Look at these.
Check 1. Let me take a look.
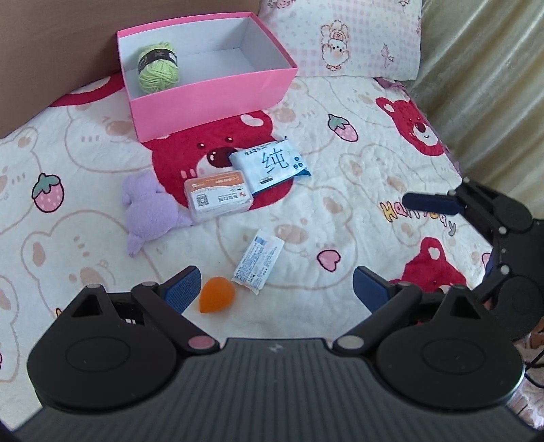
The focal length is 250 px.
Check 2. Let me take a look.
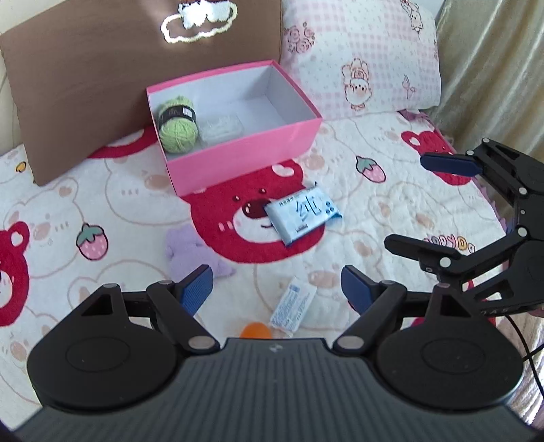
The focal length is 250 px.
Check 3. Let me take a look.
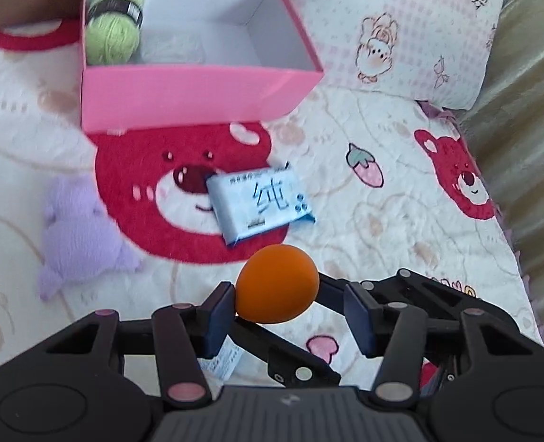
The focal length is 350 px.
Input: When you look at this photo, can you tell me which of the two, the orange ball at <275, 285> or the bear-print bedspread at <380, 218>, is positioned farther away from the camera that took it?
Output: the bear-print bedspread
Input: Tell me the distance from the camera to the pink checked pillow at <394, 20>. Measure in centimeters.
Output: ~55.8 centimeters
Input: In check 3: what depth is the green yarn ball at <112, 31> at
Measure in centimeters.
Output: ~33.9 centimeters
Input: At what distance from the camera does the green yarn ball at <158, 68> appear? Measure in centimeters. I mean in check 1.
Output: ~35.2 centimeters
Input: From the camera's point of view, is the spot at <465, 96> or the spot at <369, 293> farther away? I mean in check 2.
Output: the spot at <465, 96>
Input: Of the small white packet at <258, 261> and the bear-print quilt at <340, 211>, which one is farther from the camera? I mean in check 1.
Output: the bear-print quilt
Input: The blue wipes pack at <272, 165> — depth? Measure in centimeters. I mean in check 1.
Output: ~41.4 centimeters
